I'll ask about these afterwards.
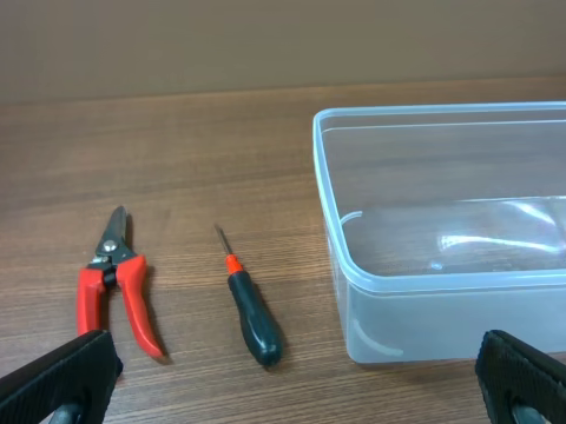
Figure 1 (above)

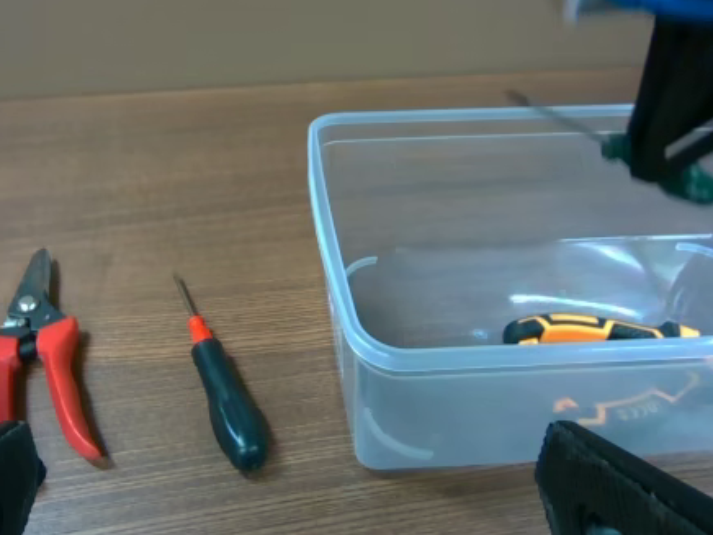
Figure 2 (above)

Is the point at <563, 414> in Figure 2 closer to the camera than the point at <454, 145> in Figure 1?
yes
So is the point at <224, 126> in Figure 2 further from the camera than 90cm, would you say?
no
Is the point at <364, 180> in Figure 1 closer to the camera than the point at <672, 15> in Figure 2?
no
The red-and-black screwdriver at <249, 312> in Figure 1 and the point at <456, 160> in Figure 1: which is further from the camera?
point at <456, 160> in Figure 1
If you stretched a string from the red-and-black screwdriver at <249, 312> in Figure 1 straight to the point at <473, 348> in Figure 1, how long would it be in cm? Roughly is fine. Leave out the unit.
14
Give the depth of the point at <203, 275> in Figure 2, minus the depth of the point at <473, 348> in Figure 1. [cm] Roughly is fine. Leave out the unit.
11
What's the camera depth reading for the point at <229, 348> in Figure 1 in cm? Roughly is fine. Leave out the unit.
26
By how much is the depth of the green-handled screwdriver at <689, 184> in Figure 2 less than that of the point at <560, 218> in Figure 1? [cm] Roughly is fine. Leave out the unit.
6
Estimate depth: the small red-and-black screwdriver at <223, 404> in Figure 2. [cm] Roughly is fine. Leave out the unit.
25
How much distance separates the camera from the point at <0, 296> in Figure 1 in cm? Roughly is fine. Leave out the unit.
30
